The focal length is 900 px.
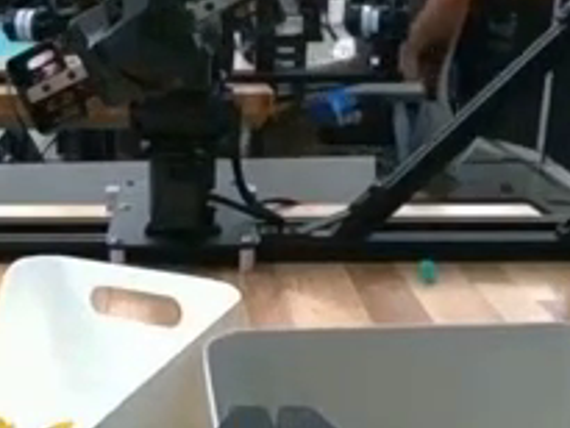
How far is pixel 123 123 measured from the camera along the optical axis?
0.717m

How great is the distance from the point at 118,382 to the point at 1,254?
0.280 meters

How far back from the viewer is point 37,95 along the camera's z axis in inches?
23.30

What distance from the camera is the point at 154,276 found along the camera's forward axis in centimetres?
50.5

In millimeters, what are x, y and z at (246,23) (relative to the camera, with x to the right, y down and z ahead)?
(-27, -120, 585)

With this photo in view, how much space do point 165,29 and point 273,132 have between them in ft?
4.382

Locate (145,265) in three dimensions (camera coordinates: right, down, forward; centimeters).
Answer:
(-11.7, 4.3, 74.3)

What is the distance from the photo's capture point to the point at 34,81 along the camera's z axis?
596mm

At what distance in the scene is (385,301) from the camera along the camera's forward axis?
2.270 ft

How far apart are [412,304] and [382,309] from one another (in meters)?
0.029

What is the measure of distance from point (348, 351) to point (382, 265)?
35.2cm

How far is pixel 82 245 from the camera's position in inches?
29.65

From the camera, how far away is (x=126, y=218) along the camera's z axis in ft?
2.618

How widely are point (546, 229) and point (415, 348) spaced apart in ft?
1.413

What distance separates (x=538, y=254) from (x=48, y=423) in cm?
47.2

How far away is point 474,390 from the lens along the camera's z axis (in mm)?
438

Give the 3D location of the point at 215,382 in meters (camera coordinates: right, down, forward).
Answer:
(-0.033, 0.078, 0.411)

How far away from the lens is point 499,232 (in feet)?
2.662
